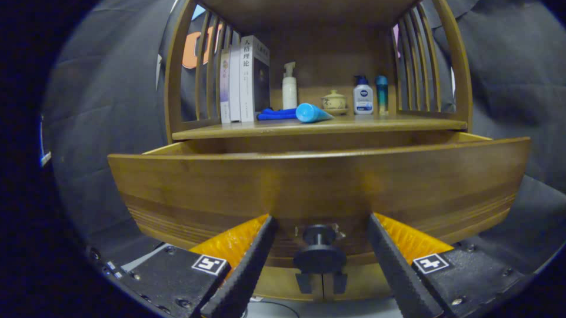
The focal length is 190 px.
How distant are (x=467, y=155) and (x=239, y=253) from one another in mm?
192

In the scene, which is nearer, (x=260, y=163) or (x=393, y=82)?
(x=260, y=163)

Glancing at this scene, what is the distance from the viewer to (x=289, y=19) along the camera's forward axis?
1.440ft

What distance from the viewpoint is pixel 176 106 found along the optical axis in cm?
30.6

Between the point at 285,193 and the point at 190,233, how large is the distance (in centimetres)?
14.1

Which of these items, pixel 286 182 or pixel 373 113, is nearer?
pixel 286 182

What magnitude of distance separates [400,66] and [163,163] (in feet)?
2.09

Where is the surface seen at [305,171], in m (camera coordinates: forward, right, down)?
(0.130, 0.015, 0.010)

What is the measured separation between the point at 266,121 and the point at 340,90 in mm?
295

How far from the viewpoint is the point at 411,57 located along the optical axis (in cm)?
33.8

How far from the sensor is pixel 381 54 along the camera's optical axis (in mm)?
468

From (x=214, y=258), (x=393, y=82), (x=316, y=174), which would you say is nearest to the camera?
(x=214, y=258)

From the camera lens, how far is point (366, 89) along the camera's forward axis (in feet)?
1.60

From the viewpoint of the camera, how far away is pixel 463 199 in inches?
4.63

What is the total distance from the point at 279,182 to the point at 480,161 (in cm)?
18.4

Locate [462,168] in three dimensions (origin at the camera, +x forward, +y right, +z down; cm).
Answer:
(10.8, 15.1, 1.5)

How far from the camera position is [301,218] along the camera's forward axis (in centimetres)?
14.7

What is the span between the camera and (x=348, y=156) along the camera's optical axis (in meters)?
0.12

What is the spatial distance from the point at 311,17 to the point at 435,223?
654 millimetres

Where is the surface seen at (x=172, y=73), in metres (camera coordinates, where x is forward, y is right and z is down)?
(0.269, -0.219, -0.168)

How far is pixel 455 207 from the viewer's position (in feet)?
0.40

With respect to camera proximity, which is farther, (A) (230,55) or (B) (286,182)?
(A) (230,55)

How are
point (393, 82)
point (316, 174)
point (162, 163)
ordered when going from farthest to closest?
point (393, 82) > point (162, 163) > point (316, 174)
